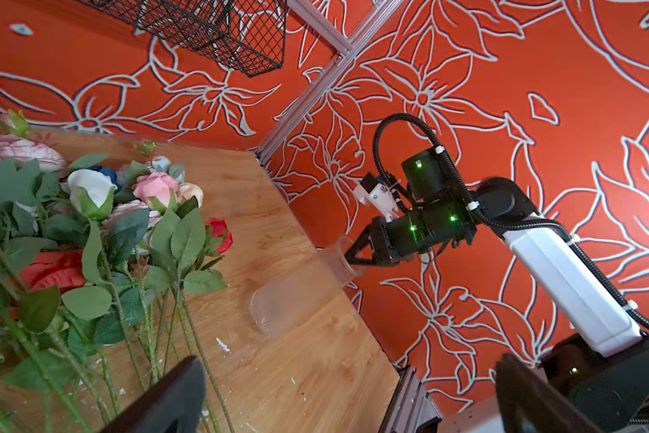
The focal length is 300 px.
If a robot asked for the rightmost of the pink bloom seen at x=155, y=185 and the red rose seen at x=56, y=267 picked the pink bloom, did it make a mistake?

No

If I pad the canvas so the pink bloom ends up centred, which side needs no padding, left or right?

Right

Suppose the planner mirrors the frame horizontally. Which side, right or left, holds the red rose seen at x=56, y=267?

Right

